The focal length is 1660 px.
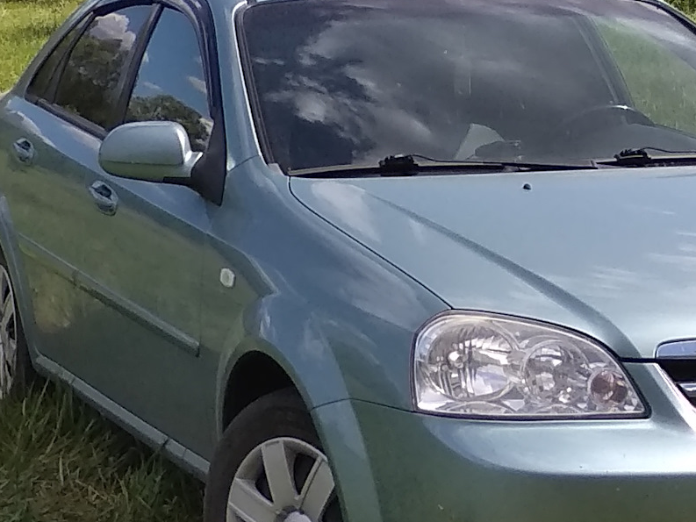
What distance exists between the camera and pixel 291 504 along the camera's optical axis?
3485 millimetres

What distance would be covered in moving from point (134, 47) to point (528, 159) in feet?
4.55

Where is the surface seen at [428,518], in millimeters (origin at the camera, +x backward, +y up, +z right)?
(-3062, -477, 149)

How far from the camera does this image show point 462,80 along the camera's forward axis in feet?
14.1

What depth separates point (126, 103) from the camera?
475 centimetres

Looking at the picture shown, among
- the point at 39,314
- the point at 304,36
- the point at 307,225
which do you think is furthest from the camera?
the point at 39,314

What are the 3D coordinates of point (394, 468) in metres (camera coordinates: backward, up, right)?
(-3.10, -0.39, 0.09)

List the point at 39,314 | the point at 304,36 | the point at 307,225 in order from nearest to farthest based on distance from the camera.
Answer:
the point at 307,225
the point at 304,36
the point at 39,314

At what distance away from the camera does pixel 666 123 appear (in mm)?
4419

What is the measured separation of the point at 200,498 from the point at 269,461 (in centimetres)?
120

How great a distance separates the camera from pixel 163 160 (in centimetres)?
395

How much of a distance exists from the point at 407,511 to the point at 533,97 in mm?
1574

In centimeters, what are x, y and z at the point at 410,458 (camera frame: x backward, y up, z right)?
(-308, -37, 12)

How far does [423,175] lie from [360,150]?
0.18 meters

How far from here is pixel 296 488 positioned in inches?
137

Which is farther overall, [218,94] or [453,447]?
[218,94]

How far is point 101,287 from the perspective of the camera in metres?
4.56

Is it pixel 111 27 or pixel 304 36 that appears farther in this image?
pixel 111 27

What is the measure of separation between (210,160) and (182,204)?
16 cm

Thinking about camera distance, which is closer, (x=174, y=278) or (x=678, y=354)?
(x=678, y=354)

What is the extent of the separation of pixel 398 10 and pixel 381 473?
1737 mm

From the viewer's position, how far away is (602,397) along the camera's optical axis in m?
3.06

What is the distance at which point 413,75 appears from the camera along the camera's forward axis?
14.1 feet
